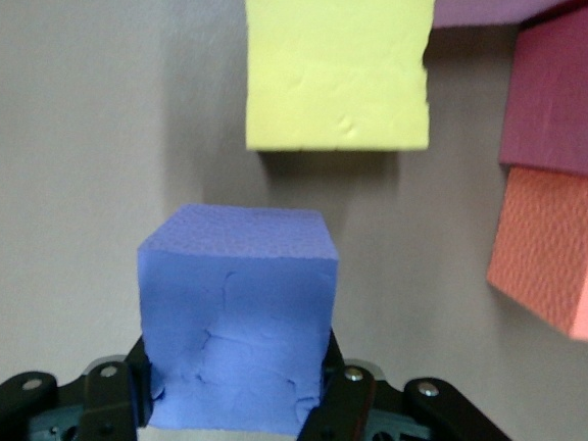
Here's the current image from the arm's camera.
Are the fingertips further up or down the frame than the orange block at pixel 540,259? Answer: Down
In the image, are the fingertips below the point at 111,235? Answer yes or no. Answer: Yes
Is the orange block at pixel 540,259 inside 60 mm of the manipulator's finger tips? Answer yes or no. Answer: No
